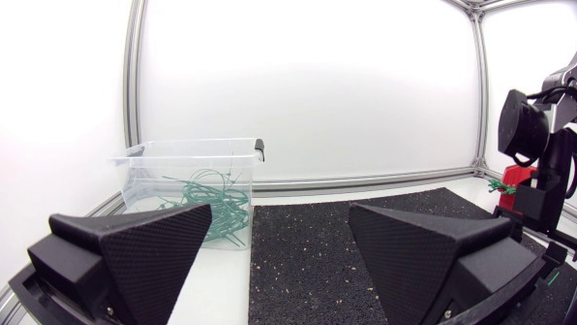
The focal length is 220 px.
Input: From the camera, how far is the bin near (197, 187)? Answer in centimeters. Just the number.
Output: 31.6
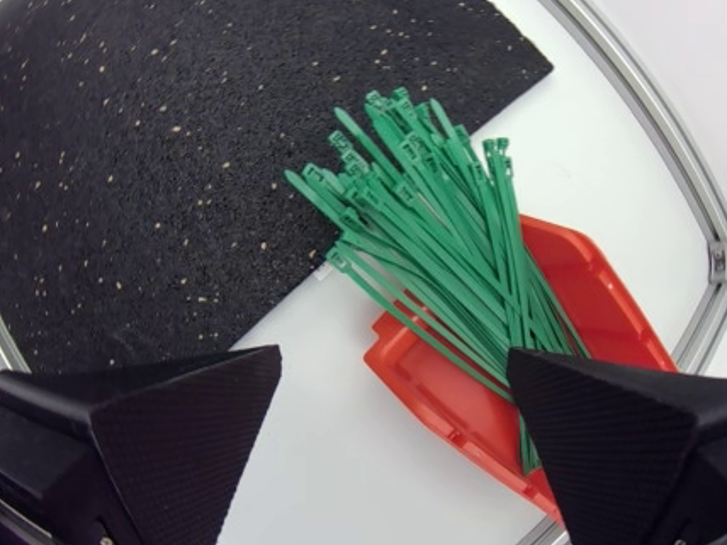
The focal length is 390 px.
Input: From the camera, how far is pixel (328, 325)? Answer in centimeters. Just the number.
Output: 30.1
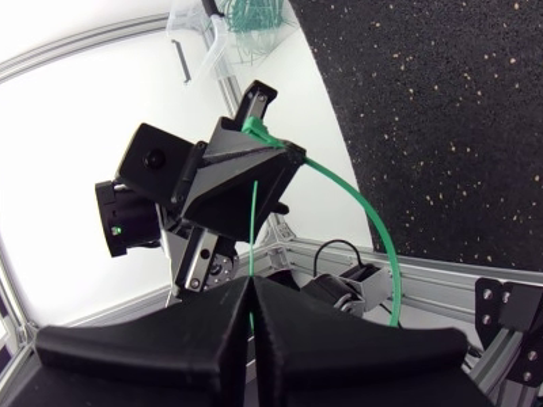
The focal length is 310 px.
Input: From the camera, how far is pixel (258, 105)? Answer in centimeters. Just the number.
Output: 22.1
